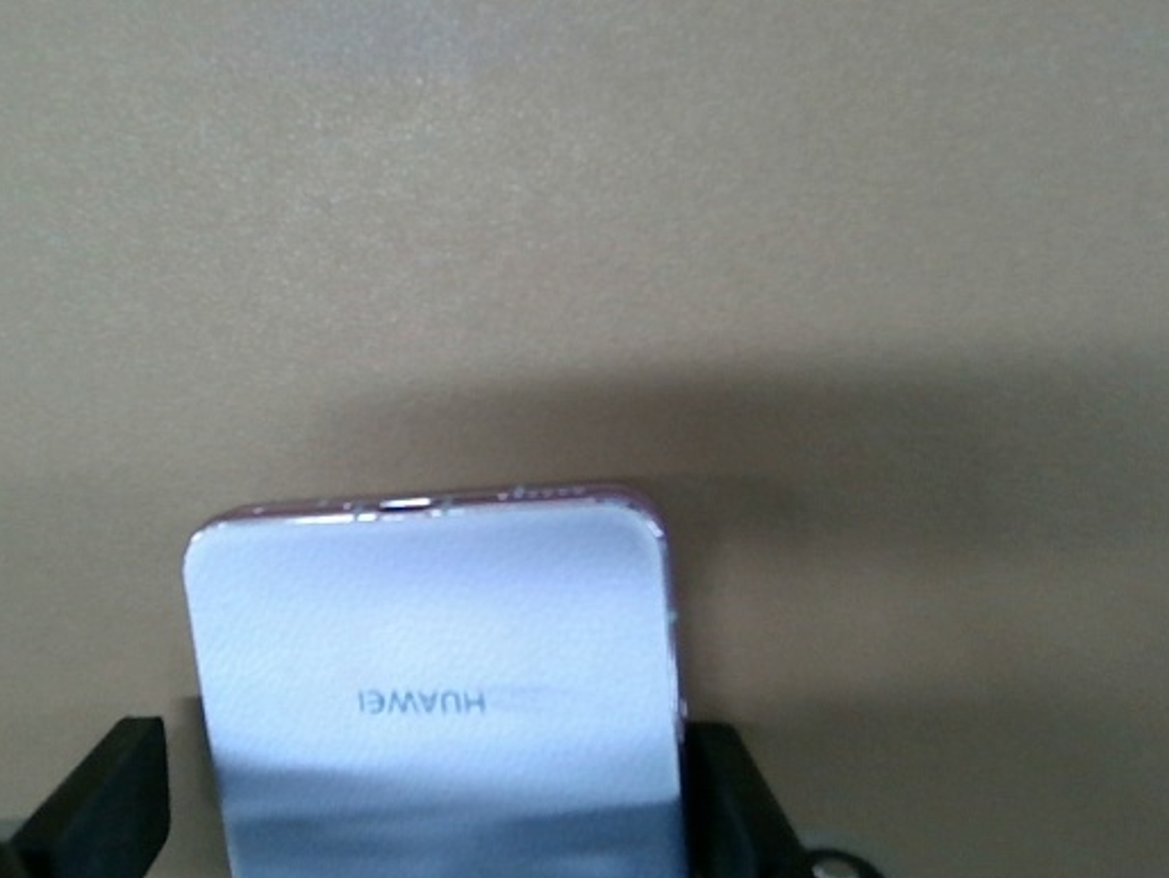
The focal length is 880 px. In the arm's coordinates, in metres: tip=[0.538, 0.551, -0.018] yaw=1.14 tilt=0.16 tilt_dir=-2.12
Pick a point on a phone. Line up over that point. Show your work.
Phone: at (437, 681)
Where the gripper would land: (434, 744)
Offset right in the picture ≈ 0.009 m
Offset up in the picture ≈ 0.026 m
Picture right, in the arm's axes = (cos(yaw), sin(yaw)) = (cos(1.14), sin(1.14)) = (0.418, 0.909)
Picture up, in the arm's axes = (-sin(yaw), cos(yaw)) = (-0.909, 0.418)
Move = offset right × picture right + offset up × picture up = 0.009 × (0.418, 0.909) + 0.026 × (-0.909, 0.418) = (-0.020, 0.019) m
New position = tip + move = (0.538, 0.551) + (-0.020, 0.019) = (0.518, 0.570) m
Length of the move = √((-0.020)² + 0.019²) = 0.028 m
Lined up already (within 0.02 m)? 0.028 ≥ 0.02, so no
